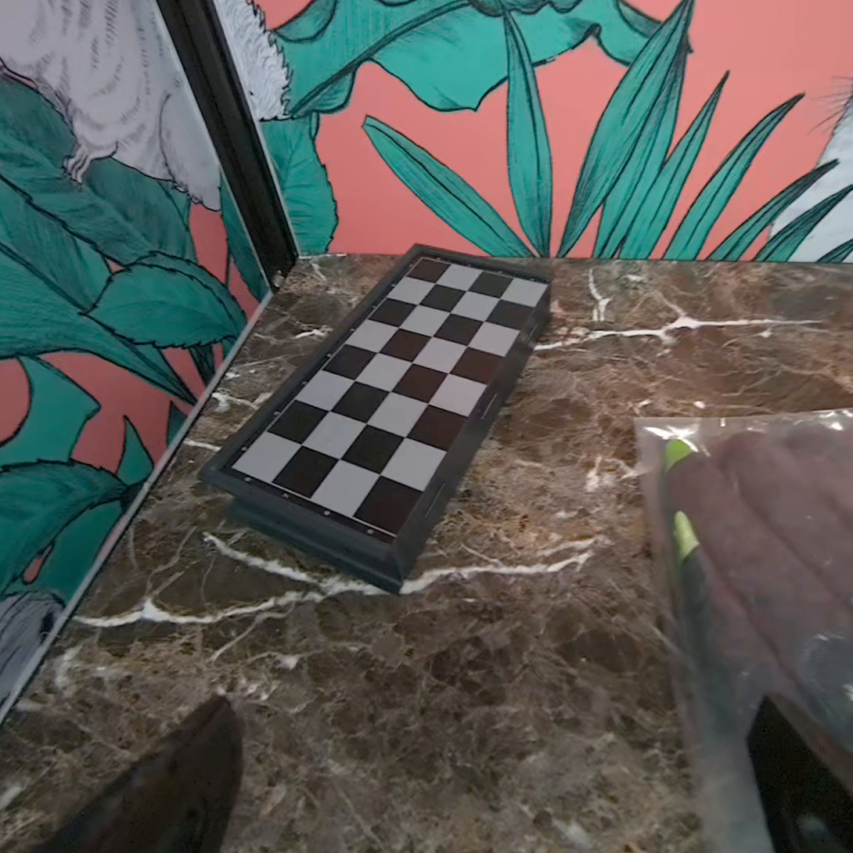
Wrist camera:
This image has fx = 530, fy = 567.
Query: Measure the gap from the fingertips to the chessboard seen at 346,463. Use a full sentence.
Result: The distance separating the chessboard seen at 346,463 from the fingertips is 22.0 centimetres.
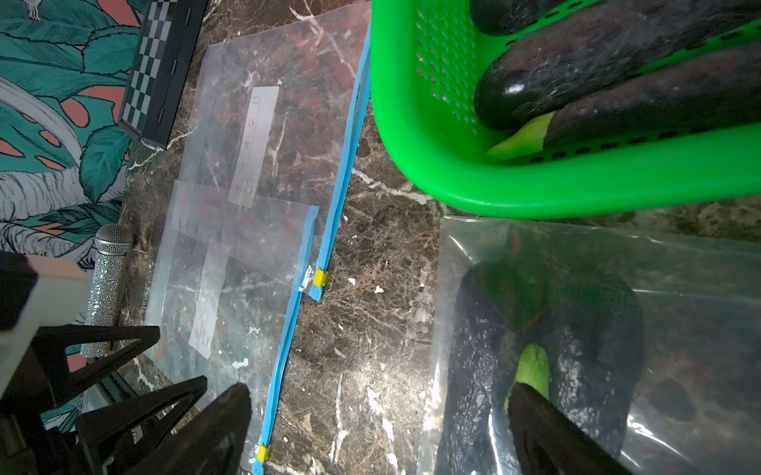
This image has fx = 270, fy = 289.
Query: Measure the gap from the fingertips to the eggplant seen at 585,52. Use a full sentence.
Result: The distance separating the eggplant seen at 585,52 from the fingertips is 17.1 centimetres.
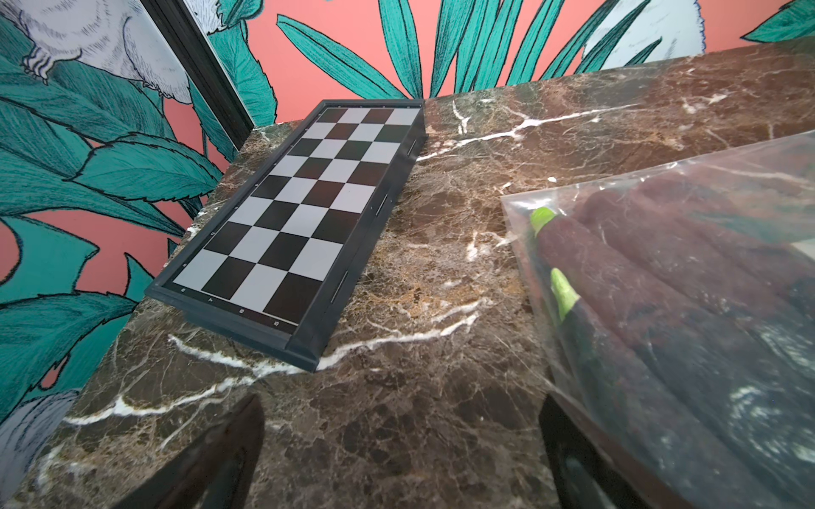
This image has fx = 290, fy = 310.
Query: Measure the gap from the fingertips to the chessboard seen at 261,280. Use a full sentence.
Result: The distance separating the chessboard seen at 261,280 from the fingertips is 13.0 centimetres.
